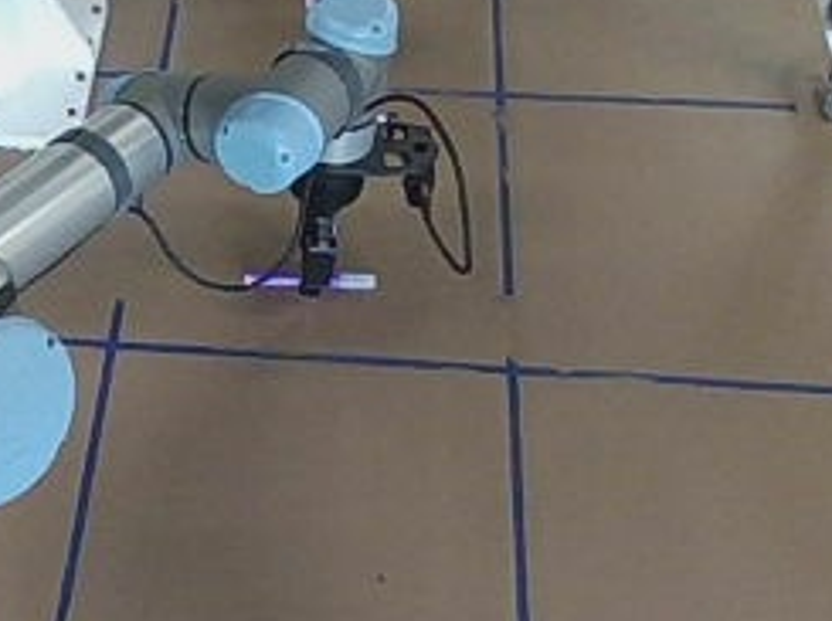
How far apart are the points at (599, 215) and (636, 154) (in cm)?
11.1
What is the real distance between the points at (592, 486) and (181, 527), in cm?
38.1
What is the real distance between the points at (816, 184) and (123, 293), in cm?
77.3
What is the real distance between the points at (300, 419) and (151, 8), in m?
0.639
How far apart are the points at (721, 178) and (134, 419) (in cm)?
70.9
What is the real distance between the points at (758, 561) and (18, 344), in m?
0.723
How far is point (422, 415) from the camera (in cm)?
120.5
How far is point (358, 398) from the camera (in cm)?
121.9
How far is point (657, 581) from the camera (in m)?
1.107
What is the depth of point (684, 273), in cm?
130.9
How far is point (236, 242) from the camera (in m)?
1.335
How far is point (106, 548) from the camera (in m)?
1.124
